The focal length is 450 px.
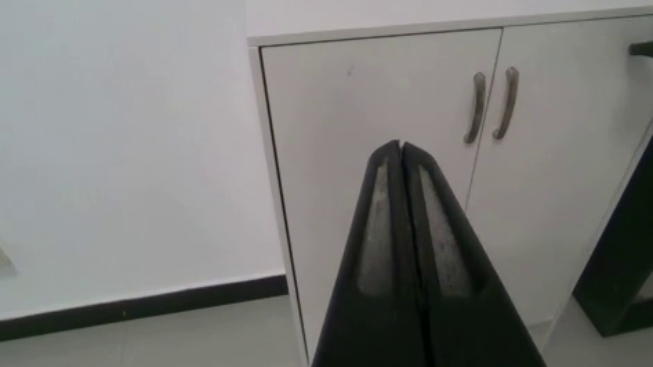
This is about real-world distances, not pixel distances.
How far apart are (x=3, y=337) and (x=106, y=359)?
23.0cm

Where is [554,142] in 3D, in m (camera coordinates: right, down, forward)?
(0.282, -0.050, 0.536)

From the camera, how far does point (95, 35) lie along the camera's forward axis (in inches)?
25.44

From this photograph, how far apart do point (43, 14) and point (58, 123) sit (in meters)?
0.171

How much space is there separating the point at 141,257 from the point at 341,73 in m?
0.688

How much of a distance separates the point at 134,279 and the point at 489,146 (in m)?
0.782

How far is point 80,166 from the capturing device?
78.1 centimetres

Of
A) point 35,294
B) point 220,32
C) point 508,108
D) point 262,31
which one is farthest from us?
point 35,294

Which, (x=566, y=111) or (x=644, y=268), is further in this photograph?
(x=644, y=268)

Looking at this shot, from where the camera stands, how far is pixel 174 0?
630 mm

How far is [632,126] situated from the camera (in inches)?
21.26

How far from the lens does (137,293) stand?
1005mm

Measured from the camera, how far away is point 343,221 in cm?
55.7

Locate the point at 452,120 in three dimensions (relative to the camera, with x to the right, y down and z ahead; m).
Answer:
(0.139, -0.069, 0.487)

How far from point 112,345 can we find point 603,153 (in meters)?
1.004

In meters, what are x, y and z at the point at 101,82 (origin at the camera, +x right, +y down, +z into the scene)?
(-0.327, -0.149, 0.692)

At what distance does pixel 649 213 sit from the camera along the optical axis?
0.742 meters

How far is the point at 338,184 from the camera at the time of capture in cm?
51.6

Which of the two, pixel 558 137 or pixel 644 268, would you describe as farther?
pixel 644 268

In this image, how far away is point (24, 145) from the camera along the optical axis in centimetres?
74.3

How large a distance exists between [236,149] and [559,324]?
0.784 meters

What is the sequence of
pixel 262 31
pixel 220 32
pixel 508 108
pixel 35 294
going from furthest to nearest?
pixel 35 294
pixel 220 32
pixel 508 108
pixel 262 31

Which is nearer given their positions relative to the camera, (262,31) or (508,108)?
(262,31)
